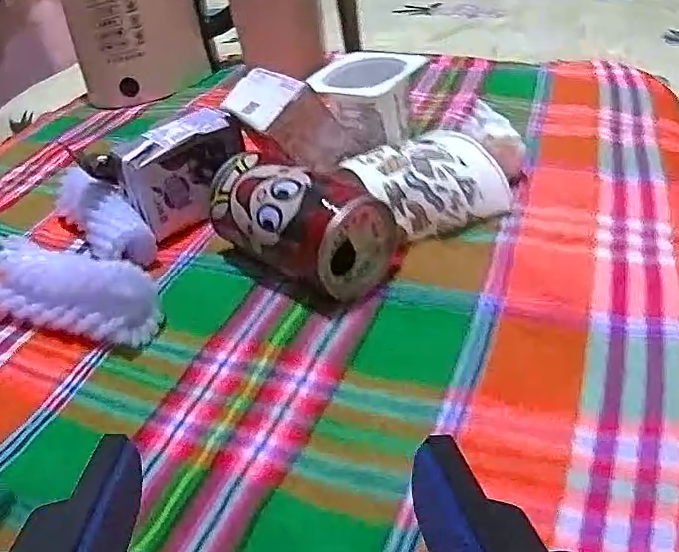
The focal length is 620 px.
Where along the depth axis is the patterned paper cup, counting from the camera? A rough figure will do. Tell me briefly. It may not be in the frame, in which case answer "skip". Roughly 0.30 m from the viewpoint.
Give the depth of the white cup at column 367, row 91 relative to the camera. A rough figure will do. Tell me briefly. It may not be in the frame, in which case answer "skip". Estimated at 0.33 m.
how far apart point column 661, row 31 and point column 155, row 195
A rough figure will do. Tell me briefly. Best guess: 0.91 m.
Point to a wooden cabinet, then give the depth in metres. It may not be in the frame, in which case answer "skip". skip
